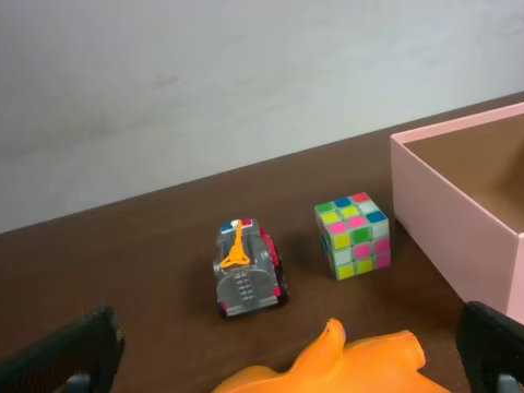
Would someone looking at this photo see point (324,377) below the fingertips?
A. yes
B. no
A
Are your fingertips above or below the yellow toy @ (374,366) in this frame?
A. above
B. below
A
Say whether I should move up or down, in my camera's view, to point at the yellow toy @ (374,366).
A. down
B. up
A
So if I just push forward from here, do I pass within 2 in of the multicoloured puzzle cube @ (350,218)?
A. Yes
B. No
B
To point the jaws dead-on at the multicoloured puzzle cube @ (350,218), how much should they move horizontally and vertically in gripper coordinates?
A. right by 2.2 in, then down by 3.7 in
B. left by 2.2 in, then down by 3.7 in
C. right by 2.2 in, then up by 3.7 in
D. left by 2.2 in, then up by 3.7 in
A
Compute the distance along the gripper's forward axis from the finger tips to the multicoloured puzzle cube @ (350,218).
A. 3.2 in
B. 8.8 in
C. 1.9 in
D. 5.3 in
B
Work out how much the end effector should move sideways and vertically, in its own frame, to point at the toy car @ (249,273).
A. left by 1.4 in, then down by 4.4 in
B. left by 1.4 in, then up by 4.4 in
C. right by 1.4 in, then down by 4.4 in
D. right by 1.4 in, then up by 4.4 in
A
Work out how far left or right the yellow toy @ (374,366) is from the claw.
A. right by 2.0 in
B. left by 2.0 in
A
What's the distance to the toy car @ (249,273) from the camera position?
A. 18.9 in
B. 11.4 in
B
